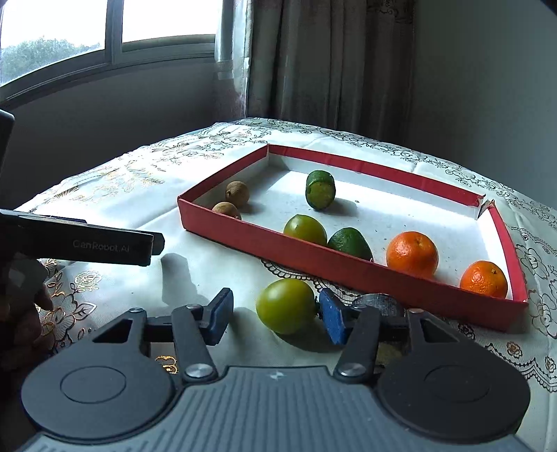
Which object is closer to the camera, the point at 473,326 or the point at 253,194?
the point at 473,326

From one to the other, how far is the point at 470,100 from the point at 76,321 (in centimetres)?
132.3

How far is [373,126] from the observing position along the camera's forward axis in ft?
3.47

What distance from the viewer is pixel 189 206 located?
0.706ft

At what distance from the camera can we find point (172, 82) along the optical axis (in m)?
0.73

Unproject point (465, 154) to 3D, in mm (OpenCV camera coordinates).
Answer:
(833, -337, 888)

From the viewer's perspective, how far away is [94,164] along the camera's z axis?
0.72 meters

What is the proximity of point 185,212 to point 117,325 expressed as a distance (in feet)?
0.52

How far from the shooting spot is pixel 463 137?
869 millimetres

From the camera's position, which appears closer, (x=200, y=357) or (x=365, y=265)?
(x=200, y=357)

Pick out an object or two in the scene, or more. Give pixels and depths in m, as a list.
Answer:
- matching yellow-green fruit (305, 229): 0.192 m
- bench (209, 243): 0.225 m
- round yellow-green fruit (286, 306): 0.132 m
- shallow red cardboard tray (348, 268): 0.171 m
- dark green pointed fruit (350, 243): 0.185 m

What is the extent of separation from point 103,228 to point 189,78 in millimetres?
847

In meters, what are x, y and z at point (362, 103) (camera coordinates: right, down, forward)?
(0.359, -0.534, 0.952)

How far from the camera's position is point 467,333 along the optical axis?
14.4 centimetres

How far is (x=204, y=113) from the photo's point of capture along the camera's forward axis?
0.84 metres

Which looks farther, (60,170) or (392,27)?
(392,27)

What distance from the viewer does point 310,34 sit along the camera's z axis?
0.66m

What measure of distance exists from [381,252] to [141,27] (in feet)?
3.18
